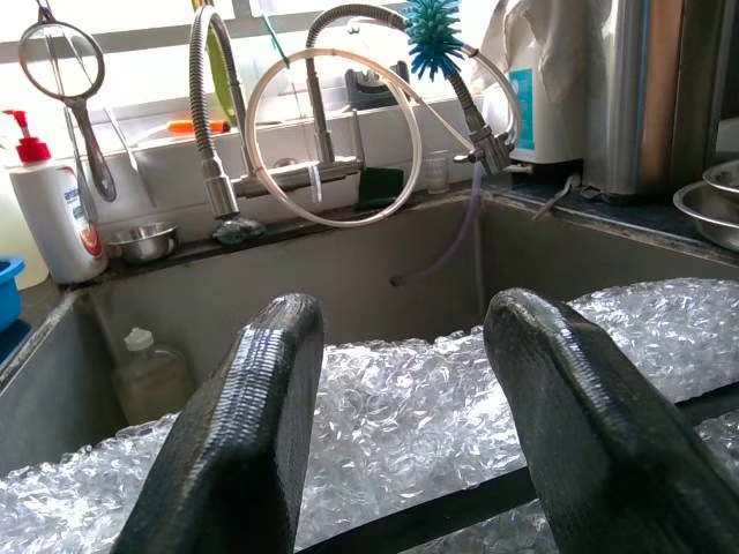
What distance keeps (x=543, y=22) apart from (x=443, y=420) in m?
0.56

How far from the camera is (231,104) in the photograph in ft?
1.89

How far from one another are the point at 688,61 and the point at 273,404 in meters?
0.55

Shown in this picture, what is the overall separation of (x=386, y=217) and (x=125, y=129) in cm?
35.8

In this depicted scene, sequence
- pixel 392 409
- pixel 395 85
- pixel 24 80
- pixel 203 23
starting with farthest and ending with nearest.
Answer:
pixel 395 85, pixel 24 80, pixel 203 23, pixel 392 409

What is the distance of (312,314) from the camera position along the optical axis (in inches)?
3.66

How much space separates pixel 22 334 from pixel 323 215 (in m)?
0.37

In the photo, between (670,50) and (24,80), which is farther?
(24,80)

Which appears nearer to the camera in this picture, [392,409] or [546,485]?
[546,485]

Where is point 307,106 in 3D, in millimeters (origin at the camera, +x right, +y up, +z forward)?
(-88, 238, 627)

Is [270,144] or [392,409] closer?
[392,409]

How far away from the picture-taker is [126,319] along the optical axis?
0.57 m

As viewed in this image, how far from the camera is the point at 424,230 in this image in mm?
669

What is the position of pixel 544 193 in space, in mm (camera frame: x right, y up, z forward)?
(221, 111, 583)

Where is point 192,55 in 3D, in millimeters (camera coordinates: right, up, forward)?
(-161, 201, 406)

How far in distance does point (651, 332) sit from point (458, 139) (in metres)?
0.46

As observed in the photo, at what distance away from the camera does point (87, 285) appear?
0.54 metres

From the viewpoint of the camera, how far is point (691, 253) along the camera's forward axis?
369 mm

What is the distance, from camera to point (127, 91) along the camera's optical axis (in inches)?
22.86

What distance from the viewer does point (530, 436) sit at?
0.271 ft

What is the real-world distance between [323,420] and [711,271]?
0.35m

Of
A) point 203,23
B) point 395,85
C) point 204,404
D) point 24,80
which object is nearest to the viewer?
point 204,404

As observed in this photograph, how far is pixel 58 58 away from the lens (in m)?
0.53
